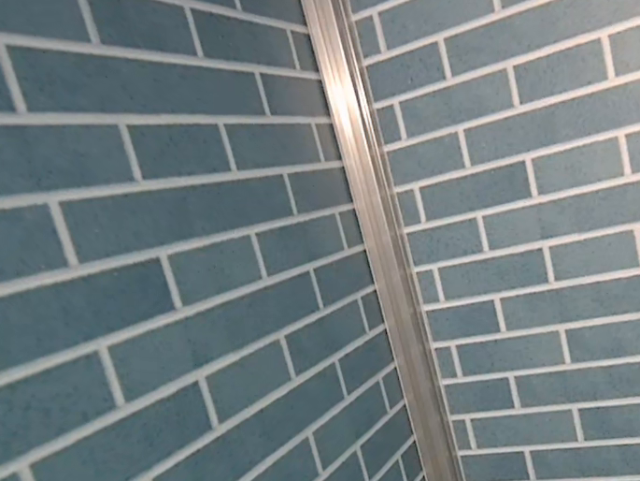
Checking the spot at pixel 311,174 against the spot at pixel 203,304, the farther from the camera turns out to be the spot at pixel 311,174.
The z-distance from the camera to the spot at pixel 314,301 is fifty-nine centimetres.
Seen from the camera, the spot at pixel 623,393 lies at a depth of fifty-six centimetres.
From where the picture was taken, the spot at pixel 357,332 is about sixty-three centimetres away.
The spot at pixel 444,313 appears at a camera distance of sixty-six centimetres.
